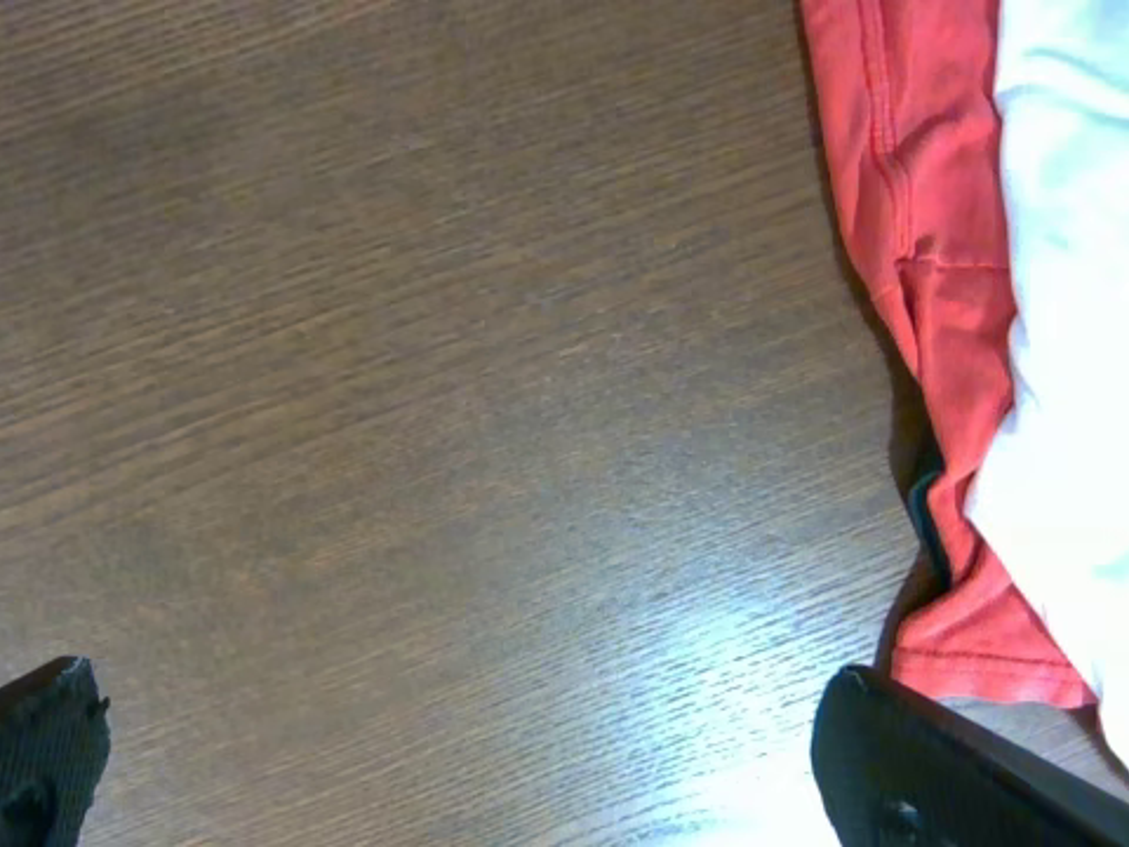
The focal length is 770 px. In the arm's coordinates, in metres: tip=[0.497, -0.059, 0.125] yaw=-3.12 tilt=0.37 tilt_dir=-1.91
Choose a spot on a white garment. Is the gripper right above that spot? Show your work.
White garment: at (1094, 490)
Going straight down, the gripper lands at: (400, 503)
Gap right in the picture ≈ 0.211 m
Gap up in the picture ≈ 0.003 m
Picture right, in the arm's axes = (cos(yaw), sin(yaw)) = (cos(-3.12), sin(-3.12)) = (-1.000, -0.022)
Picture up, in the arm's axes = (-sin(yaw), cos(yaw)) = (0.022, -1.000)
Move = gap right × picture right + gap up × picture up = 0.211 × (-1.000, -0.022) + 0.003 × (0.022, -1.000) = (-0.211, -0.008) m
Goal = tip + move = (0.497, -0.059) + (-0.211, -0.008) = (0.286, -0.067) m
Distance to move = √((-0.211)² + (-0.008)²) = 0.211 m
Lined up (within 0.02 m)? 0.211 ≥ 0.02, so no
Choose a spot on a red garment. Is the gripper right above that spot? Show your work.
Red garment: at (902, 50)
Going straight down, the gripper lands at: (400, 503)
Gap right in the picture ≈ 0.148 m
Gap up in the picture ≈ 0.134 m
Picture right, in the arm's axes = (cos(yaw), sin(yaw)) = (cos(-3.12), sin(-3.12)) = (-1.000, -0.022)
Picture up, in the arm's axes = (-sin(yaw), cos(yaw)) = (0.022, -1.000)
Move = gap right × picture right + gap up × picture up = 0.148 × (-1.000, -0.022) + 0.134 × (0.022, -1.000) = (-0.145, -0.137) m
Goal = tip + move = (0.497, -0.059) + (-0.145, -0.137) = (0.352, -0.196) m
Distance to move = √((-0.145)² + (-0.137)²) = 0.199 m
Lined up (within 0.02 m)? 0.199 ≥ 0.02, so no
